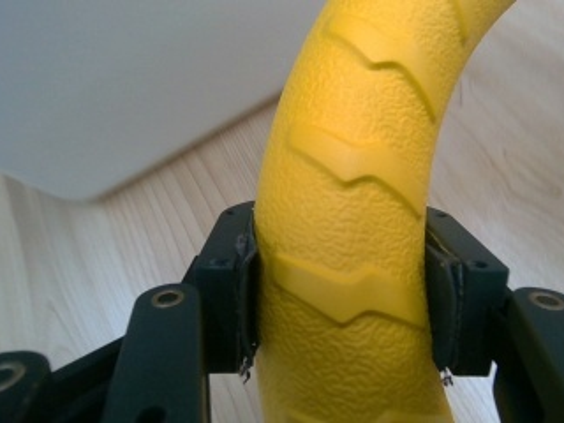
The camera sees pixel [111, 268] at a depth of 9.9 in.
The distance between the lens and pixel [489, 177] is 8.0 in.
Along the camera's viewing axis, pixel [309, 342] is 2.7 in out.
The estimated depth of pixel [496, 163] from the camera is 8.1 in.
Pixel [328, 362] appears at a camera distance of 2.7 in.
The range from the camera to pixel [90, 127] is 8.4 in.
